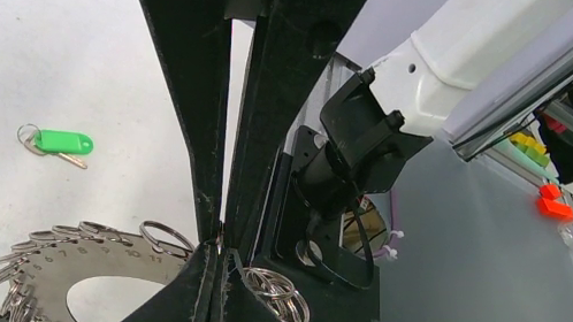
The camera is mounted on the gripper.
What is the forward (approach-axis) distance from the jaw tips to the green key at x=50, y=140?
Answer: Estimated 0.197 m.
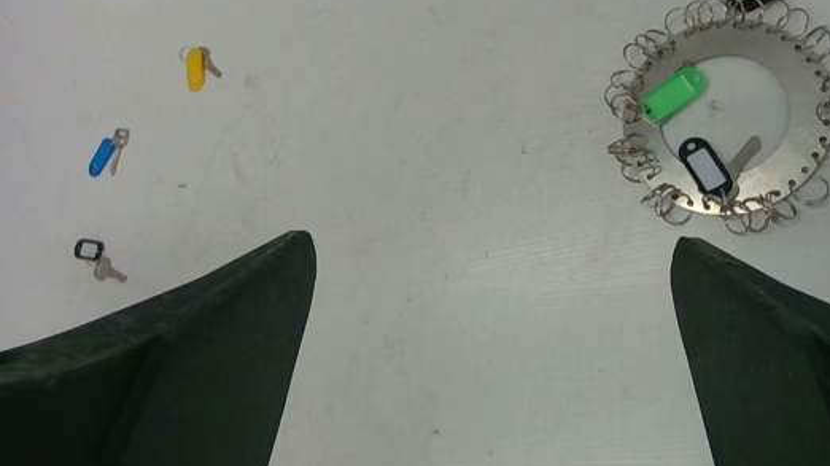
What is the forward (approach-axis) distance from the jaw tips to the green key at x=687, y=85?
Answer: Estimated 0.248 m.
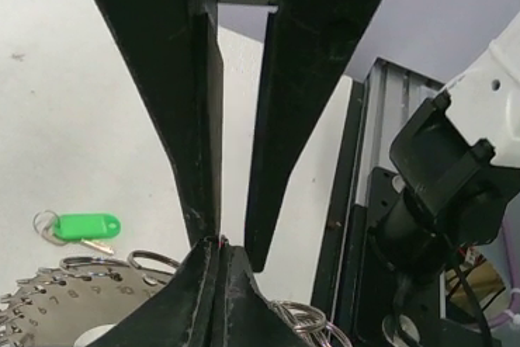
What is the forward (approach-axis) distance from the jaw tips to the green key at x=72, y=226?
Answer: Estimated 0.149 m.
